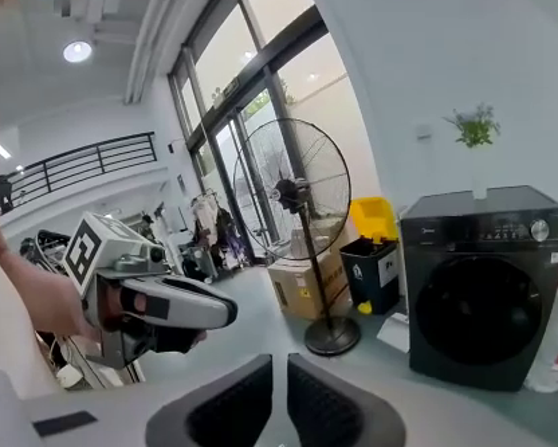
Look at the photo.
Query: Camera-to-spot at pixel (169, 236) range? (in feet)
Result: 14.8ft
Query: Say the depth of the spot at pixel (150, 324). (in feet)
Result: 0.6ft
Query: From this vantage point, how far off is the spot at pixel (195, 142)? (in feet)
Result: 12.3ft
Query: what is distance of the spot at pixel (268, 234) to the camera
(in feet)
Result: 10.0ft
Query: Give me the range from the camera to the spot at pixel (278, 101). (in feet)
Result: 7.2ft
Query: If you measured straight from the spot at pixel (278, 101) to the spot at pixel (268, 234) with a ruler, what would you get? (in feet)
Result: 5.8ft
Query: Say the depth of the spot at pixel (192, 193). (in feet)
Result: 13.3ft
